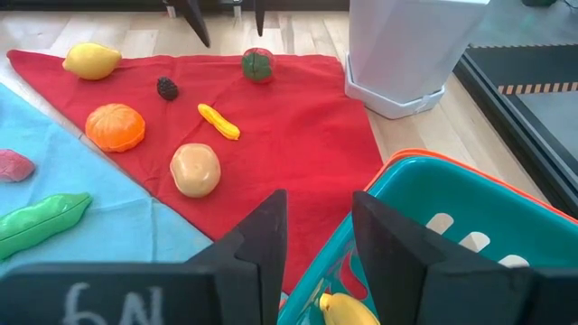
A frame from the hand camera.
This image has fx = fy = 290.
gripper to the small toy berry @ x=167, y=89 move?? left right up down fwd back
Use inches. left 6.0 inches, then up 0.6 inches, then forward 10.0 inches
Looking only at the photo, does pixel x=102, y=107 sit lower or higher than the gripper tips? higher
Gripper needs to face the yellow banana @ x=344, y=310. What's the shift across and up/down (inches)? right 1.1 inches, then down 4.3 inches
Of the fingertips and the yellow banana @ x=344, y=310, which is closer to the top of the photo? the fingertips
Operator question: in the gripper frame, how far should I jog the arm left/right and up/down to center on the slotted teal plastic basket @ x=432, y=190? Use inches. right 3.7 inches, then down 1.5 inches
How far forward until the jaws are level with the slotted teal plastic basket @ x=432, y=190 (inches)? 3.7 inches
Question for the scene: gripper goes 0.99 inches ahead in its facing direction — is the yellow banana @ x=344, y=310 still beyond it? yes
